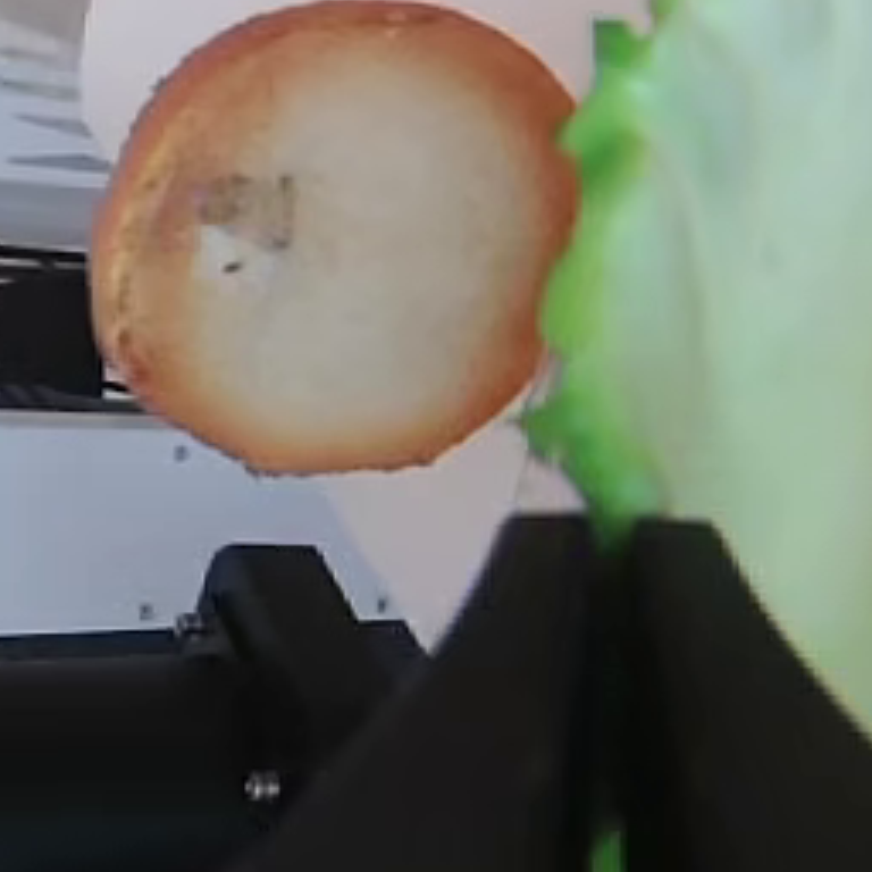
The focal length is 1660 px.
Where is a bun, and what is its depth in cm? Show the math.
Location: (335, 223)
Opposite edges: (333, 1), (333, 468)
Span in pixels = 468 - 1 = 467 px
Physical span ≈ 8.9 cm
Distance = focal length · physical span / span in pixels = 1660 · 8.9 / 467 = 31.6 cm
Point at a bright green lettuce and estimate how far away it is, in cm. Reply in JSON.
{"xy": [819, 304], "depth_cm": 16.1}
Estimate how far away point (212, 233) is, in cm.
29.1
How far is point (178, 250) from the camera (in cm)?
28.9
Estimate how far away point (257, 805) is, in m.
0.429
